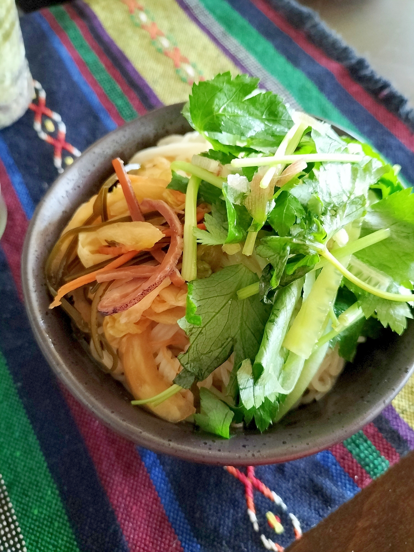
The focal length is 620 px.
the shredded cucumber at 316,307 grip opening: 0.010 m.
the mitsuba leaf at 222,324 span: 0.048 m.
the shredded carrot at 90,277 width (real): 0.003 m.
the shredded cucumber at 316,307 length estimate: 0.051 m.
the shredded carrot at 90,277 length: 0.040 m.
